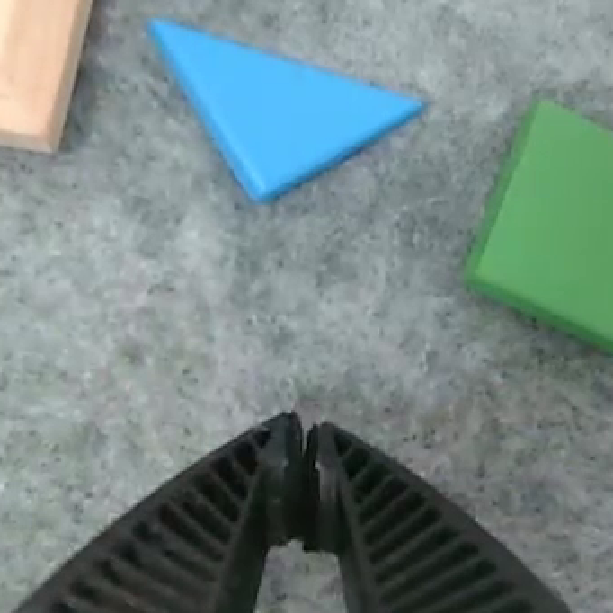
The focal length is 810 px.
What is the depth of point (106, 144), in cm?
13.8
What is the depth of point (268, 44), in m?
0.145
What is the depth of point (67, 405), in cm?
13.2
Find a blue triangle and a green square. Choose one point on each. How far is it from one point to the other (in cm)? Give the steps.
Blue triangle: at (277, 115), depth ≈ 13.5 cm
Green square: at (586, 225), depth ≈ 14.3 cm
Difference across the image ≈ 5.6 cm
Depth difference = 14.3 - 13.5 = 0.8 cm
Distance = √(difference across the image² + depth difference²) = √(5.6² + 0.8²) = 5.7 cm
